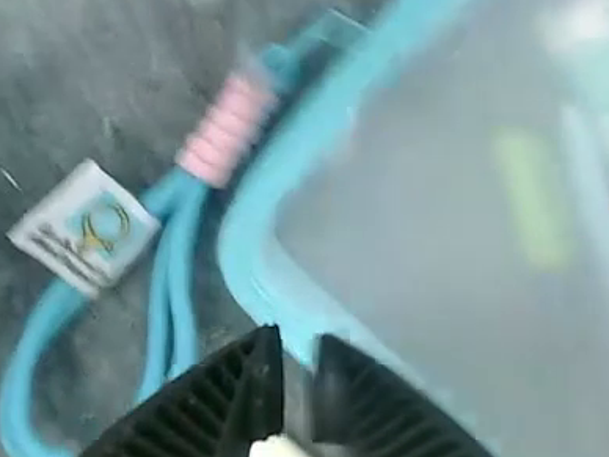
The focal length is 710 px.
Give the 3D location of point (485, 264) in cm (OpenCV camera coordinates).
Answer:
(5.5, 1.1, 21.2)

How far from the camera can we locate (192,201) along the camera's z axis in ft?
0.669

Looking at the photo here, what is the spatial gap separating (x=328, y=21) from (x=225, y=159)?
0.164 ft

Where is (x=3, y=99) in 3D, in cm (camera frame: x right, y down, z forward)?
(-8.3, -3.5, 20.1)

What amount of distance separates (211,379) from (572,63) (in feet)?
0.502

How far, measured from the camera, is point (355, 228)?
0.209m

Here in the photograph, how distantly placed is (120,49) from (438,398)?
0.138m

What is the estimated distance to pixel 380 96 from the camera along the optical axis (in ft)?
0.681

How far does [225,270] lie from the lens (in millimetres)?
207

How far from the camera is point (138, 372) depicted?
20.8 centimetres

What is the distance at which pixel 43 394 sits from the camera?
20.7 centimetres

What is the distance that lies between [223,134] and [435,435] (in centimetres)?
12.1

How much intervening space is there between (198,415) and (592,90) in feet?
0.531

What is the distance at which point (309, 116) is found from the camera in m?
0.206

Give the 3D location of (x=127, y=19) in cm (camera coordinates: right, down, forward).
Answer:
(-4.9, -5.8, 20.3)

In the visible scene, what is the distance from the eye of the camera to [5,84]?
201 mm

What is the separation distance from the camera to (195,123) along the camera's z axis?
0.205 meters

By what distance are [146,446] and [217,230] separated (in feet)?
0.369
